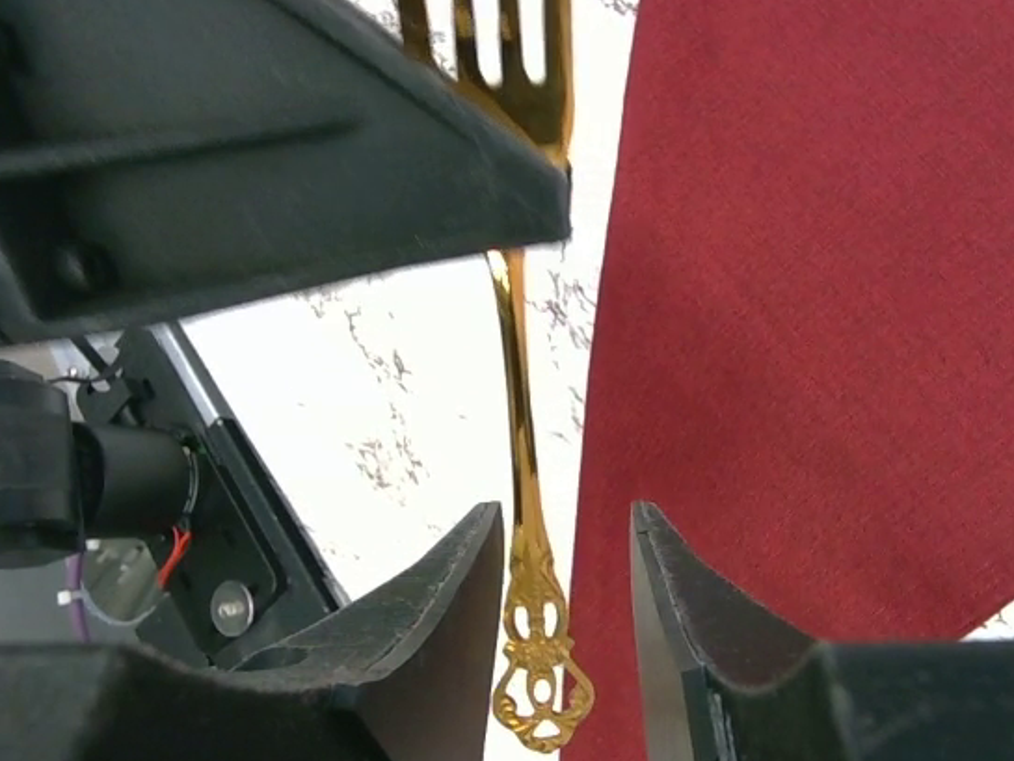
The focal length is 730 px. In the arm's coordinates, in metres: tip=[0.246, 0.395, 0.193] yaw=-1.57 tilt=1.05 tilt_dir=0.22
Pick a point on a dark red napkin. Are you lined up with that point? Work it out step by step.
Dark red napkin: pixel (890, 341)
Spot straight below the gripper: (728, 521)
Offset right in the image ≈ 0.068 m
Offset up in the image ≈ 0.070 m
Image right, in the arm's axes = (cos(yaw), sin(yaw)) = (cos(-1.57), sin(-1.57)) = (0.001, -1.000)
Image up, in the arm's axes = (-sin(yaw), cos(yaw)) = (1.000, 0.001)
Move = offset right * image right + offset up * image up = 0.068 * (0.001, -1.000) + 0.070 * (1.000, 0.001) = (0.070, -0.068) m
New position = tip + move = (0.246, 0.395) + (0.070, -0.068) = (0.316, 0.327) m
Distance to move = sqrt(0.070^2 + (-0.068)^2) = 0.098 m
Lined up (within 0.02 m)? 0.098 >= 0.02, so no
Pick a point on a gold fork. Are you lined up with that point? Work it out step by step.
Gold fork: pixel (538, 108)
Spot straight below the gripper: (728, 521)
Offset right in the image ≈ 0.014 m, after correcting for the viewing angle (in raw pixels, the point is left of the landing spot)
Offset up in the image ≈ 0.064 m
Image right, in the arm's axes = (cos(yaw), sin(yaw)) = (cos(-1.57), sin(-1.57)) = (0.001, -1.000)
Image up, in the arm's axes = (-sin(yaw), cos(yaw)) = (1.000, 0.001)
Move = offset right * image right + offset up * image up = 0.014 * (0.001, -1.000) + 0.064 * (1.000, 0.001) = (0.064, -0.014) m
New position = tip + move = (0.246, 0.395) + (0.064, -0.014) = (0.310, 0.381) m
Distance to move = sqrt(0.064^2 + (-0.014)^2) = 0.066 m
Lined up (within 0.02 m)? 0.066 >= 0.02, so no
